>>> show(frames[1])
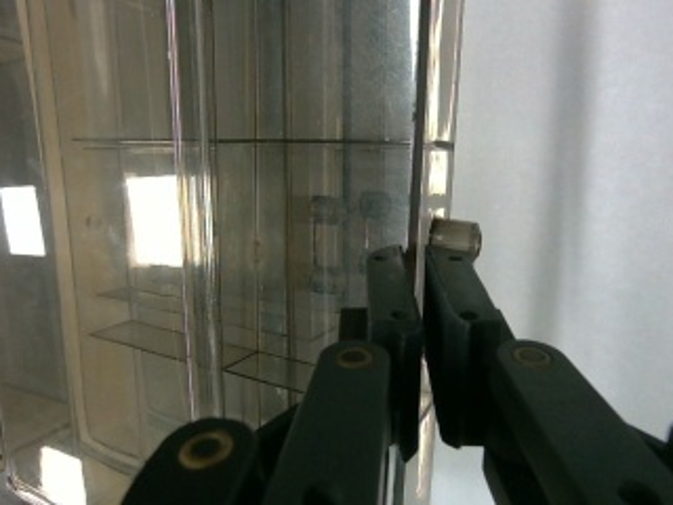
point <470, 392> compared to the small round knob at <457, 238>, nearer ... Point <470, 392>
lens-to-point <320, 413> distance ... 0.059 meters
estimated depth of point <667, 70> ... 0.156 meters
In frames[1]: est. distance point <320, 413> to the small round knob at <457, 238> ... 0.063 meters
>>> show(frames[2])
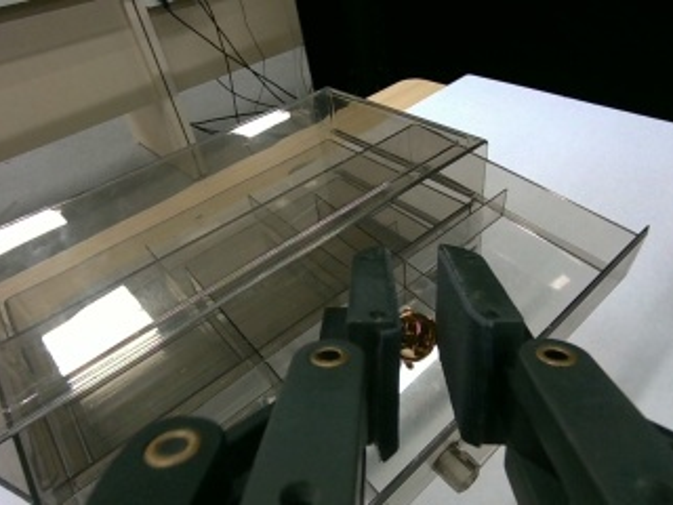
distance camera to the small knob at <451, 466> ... 0.134 meters
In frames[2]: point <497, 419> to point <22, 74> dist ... 1.595 meters
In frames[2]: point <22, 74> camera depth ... 1.307 meters
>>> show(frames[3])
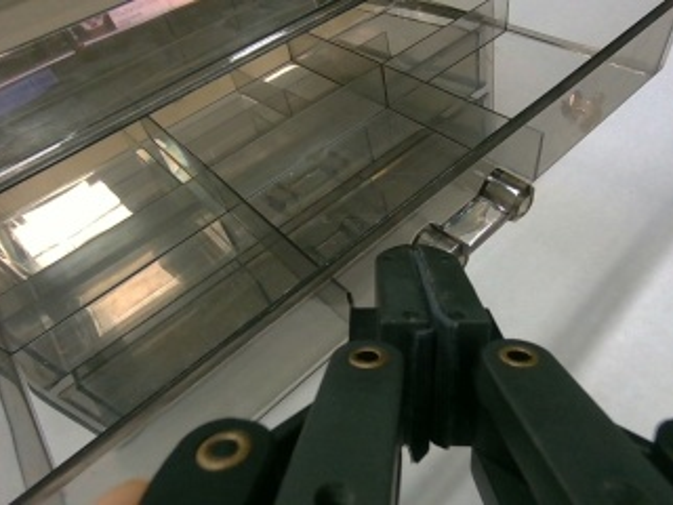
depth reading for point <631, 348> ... 0.171 meters
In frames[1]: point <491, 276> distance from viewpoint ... 0.202 meters
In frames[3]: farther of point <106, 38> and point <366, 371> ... Point <106, 38>
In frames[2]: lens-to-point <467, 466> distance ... 0.133 meters
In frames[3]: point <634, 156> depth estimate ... 0.233 meters
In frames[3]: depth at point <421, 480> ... 0.160 meters
